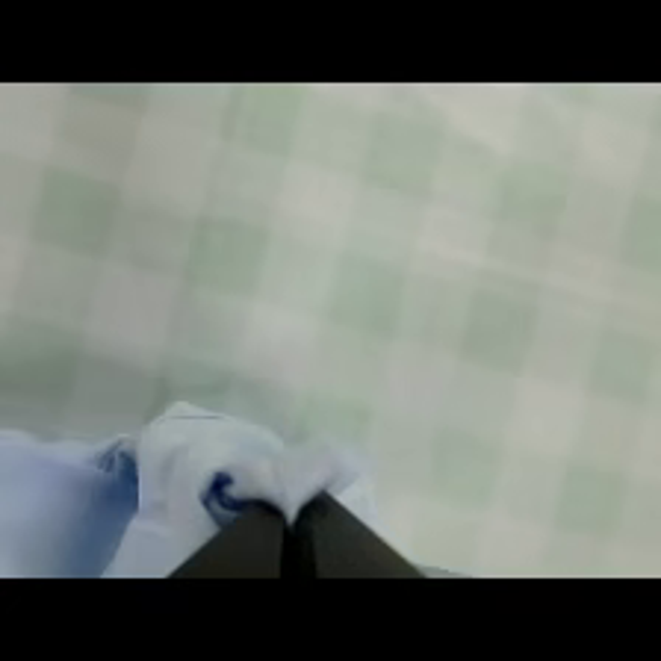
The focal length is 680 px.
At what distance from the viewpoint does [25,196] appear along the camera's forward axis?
1.147ft

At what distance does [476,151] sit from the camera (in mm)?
388

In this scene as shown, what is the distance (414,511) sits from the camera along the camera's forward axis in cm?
38.5

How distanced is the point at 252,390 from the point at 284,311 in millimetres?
47

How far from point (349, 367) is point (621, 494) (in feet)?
0.601

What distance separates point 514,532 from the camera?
1.293ft

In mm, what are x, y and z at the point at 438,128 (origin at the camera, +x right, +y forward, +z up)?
(86, 384, 136)

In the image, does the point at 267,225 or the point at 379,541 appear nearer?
the point at 379,541

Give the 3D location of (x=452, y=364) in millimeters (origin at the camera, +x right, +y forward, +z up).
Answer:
(95, 387, 2)

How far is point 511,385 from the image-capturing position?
39.3 centimetres

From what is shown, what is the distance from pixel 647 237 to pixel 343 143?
0.629 feet

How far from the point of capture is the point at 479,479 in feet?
1.280

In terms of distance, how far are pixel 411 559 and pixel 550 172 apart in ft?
0.780

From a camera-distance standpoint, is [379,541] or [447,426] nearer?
[379,541]

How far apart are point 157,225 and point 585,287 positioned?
0.249 m

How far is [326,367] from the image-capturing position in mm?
376

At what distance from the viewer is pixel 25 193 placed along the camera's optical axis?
1.147 feet

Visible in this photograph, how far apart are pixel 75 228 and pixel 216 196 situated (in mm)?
76

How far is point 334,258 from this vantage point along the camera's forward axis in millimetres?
375

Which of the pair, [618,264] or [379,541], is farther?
[618,264]

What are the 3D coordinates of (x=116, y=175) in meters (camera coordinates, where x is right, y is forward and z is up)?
(-0.090, 0.357, 0.101)
